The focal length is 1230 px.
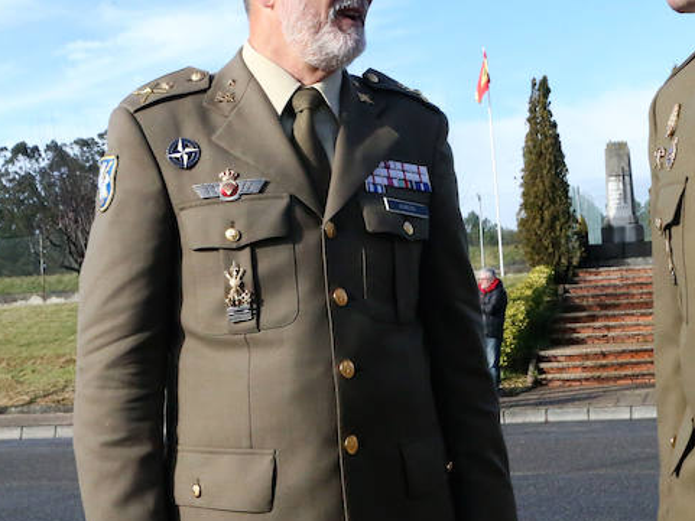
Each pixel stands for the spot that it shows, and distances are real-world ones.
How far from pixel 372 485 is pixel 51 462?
10.3 metres

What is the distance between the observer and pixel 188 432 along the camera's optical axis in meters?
2.70

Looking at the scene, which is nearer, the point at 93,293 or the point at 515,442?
the point at 93,293

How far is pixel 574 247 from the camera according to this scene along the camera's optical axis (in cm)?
2327

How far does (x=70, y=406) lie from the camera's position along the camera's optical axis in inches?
765

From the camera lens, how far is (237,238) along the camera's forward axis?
8.79 ft

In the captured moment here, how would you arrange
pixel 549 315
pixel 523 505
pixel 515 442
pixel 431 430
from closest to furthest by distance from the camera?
pixel 431 430 < pixel 523 505 < pixel 515 442 < pixel 549 315

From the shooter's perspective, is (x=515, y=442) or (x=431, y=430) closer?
(x=431, y=430)

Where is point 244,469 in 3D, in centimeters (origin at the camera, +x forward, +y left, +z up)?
(261, 22, -44)

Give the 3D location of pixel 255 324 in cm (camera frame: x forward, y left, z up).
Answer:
(266, 20, -14)

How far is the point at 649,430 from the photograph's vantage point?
41.2 ft

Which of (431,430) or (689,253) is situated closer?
(689,253)

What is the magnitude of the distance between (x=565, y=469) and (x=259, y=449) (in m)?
7.69

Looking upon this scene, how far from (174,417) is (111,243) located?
1.35 ft

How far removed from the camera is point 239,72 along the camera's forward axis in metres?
2.91

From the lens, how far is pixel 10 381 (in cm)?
2295

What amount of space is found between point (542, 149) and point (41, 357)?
35.6ft

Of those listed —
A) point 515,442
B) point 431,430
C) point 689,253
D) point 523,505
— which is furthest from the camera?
point 515,442

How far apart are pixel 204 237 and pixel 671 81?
3.63 ft

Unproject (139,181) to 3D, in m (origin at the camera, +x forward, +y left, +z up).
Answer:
(2.73, 0.46, 0.18)

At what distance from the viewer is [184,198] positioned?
108 inches

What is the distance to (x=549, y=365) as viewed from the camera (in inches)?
755

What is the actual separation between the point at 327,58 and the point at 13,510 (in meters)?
7.40
